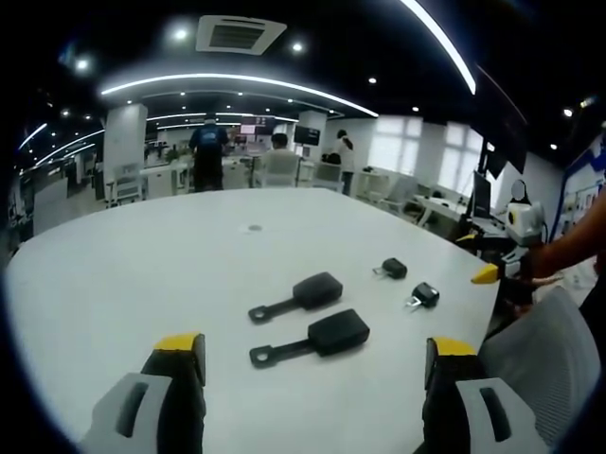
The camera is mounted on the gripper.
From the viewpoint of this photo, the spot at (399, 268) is 424 millimeters away.
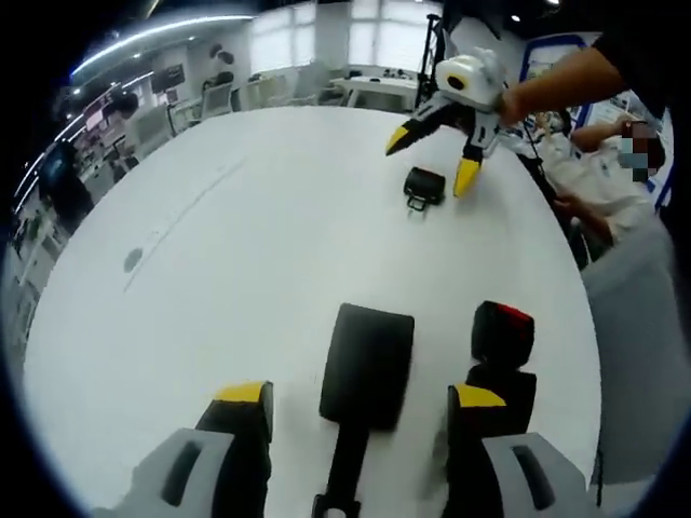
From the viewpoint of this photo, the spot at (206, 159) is 347 millimeters away.
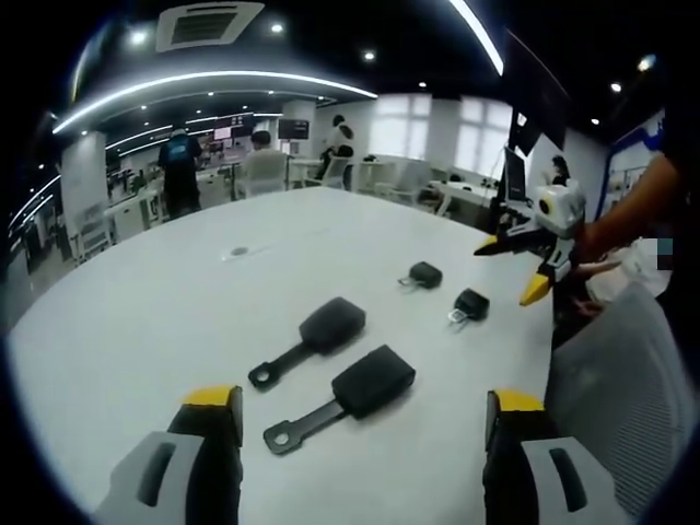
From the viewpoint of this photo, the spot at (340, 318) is 271 millimeters away.
